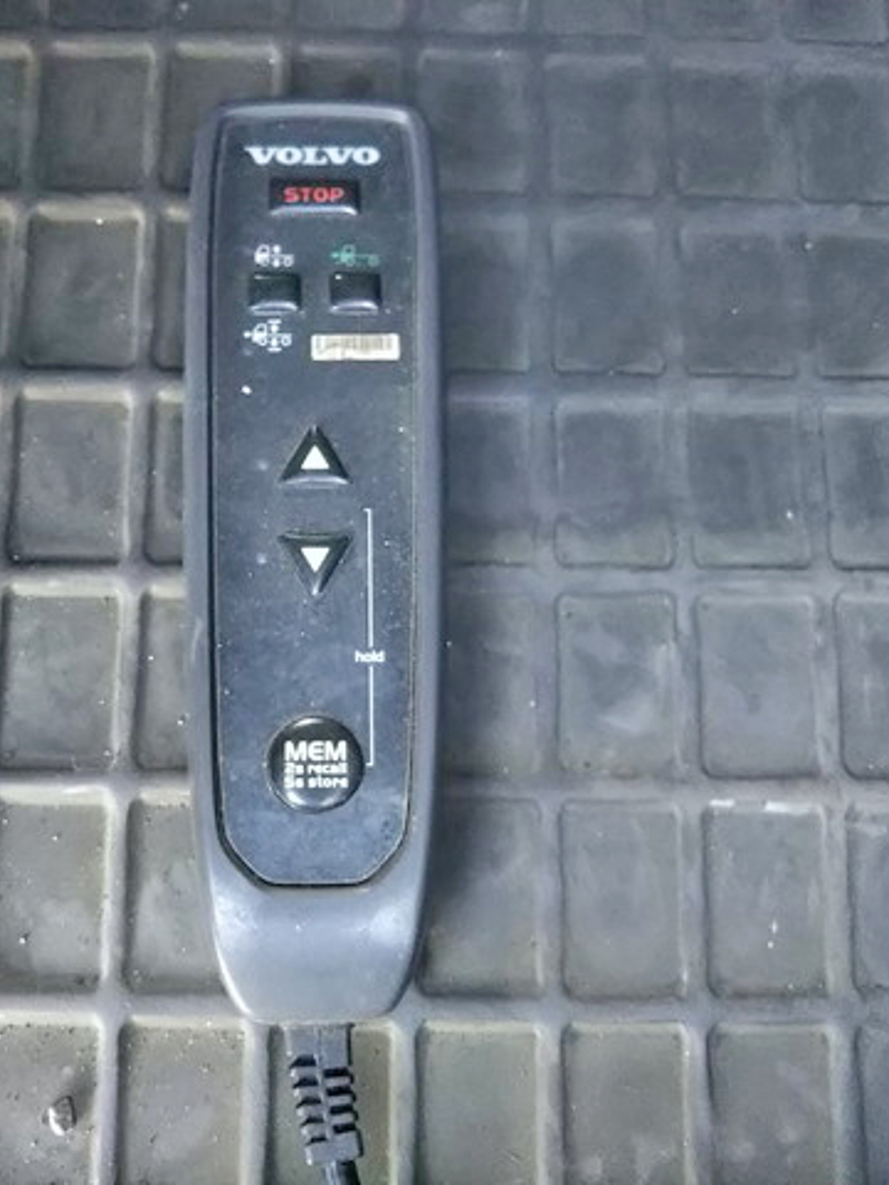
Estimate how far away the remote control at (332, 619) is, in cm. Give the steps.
Opposite edges: (315, 102), (315, 1027)
Real size across the line of sight ≈ 19.7 cm
Apparent size = 1027 - 102 = 925 px
Focal length ≈ 1370 px
Distance = focal length · real size / apparent size = 1370 · 19.7 / 925 = 29.2 cm
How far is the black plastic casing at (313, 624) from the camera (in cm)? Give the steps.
Opposite edges: (313, 103), (313, 1024)
Real size across the line of sight ≈ 19.7 cm
Apparent size = 1024 - 103 = 921 px
Distance = focal length · real size / apparent size = 1370 · 19.7 / 921 = 29.3 cm
